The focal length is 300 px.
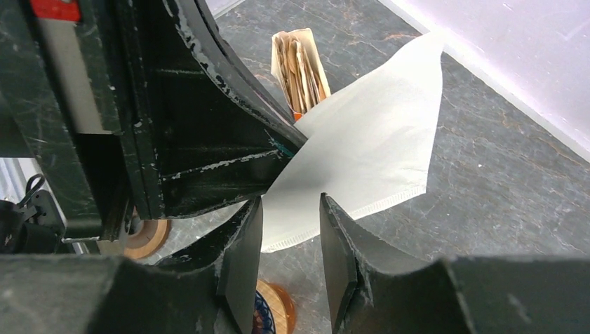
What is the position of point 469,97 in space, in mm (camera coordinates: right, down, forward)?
(297, -117, 514)

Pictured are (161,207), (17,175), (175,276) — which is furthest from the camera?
(17,175)

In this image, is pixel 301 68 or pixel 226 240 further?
pixel 301 68

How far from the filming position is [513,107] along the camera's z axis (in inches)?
19.69

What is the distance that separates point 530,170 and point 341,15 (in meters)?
0.434

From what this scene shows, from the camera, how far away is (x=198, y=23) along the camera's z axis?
0.083m

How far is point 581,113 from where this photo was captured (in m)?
0.452

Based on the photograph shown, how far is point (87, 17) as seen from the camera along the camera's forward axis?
61mm

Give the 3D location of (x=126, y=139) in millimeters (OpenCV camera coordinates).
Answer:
(-50, -8, 90)

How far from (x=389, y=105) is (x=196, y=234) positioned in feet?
1.389

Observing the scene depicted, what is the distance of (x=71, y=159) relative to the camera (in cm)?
8.0

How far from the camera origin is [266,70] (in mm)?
577

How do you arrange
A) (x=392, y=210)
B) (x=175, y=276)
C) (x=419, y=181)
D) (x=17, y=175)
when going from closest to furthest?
(x=175, y=276) → (x=419, y=181) → (x=392, y=210) → (x=17, y=175)

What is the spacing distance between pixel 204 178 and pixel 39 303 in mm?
94

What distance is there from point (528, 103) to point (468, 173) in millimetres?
166

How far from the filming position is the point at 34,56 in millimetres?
62

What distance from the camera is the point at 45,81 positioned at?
0.214 feet

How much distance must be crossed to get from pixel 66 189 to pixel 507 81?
0.620m

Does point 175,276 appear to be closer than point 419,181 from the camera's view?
Yes

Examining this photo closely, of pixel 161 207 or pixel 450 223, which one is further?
pixel 450 223

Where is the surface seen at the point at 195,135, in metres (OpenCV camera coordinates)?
(-0.037, -0.012, 0.112)

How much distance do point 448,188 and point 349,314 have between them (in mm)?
452

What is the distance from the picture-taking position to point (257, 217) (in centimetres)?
12.3
